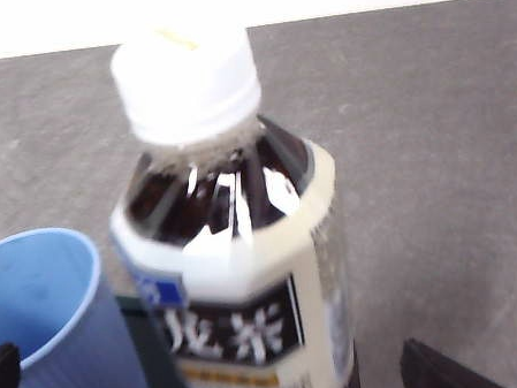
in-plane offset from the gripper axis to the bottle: right by 0.3cm and up by 3.4cm
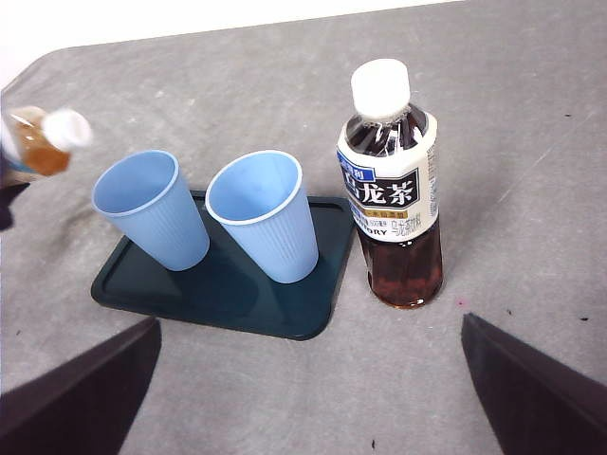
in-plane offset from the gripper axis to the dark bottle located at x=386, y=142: right by 4.2cm and up by 2.9cm
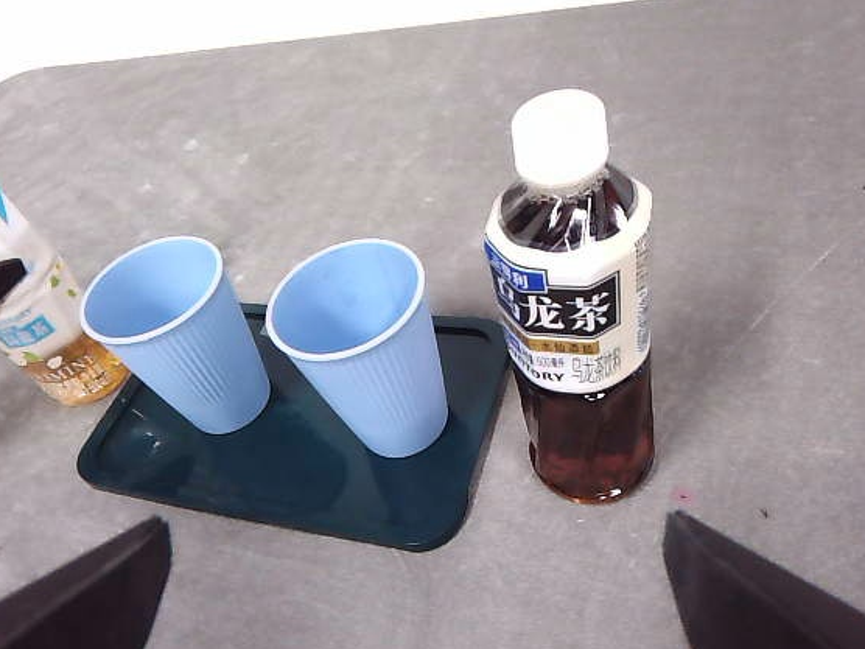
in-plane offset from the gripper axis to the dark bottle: right by 5.0cm and up by 2.6cm
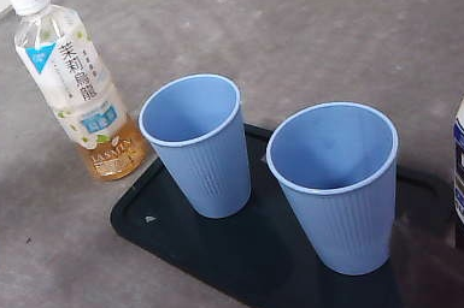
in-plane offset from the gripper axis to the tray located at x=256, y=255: right by 5.3cm and down by 19.4cm
